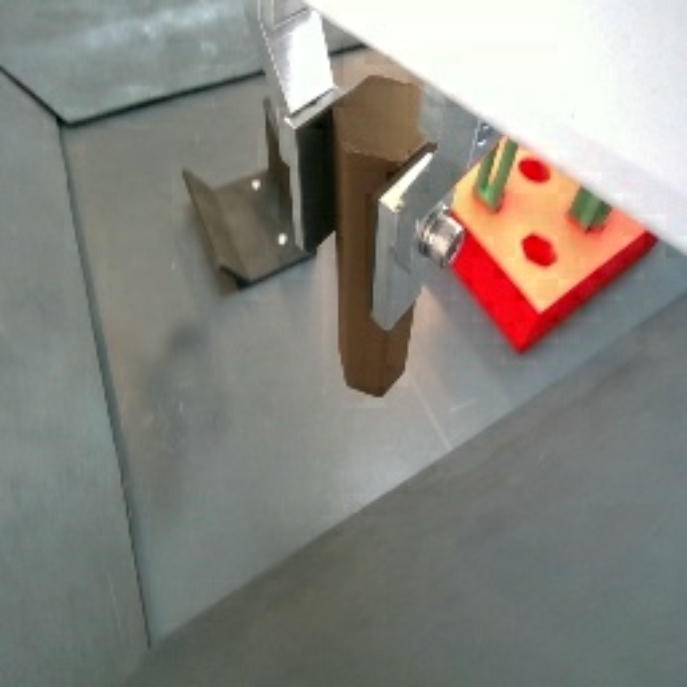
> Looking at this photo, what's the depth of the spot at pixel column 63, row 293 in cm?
38.1
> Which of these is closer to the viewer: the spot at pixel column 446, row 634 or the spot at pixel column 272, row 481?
spot at pixel column 446, row 634
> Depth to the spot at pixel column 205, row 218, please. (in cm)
41.9
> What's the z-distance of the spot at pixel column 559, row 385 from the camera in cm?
37.4
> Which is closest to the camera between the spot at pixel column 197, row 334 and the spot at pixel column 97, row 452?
spot at pixel column 97, row 452
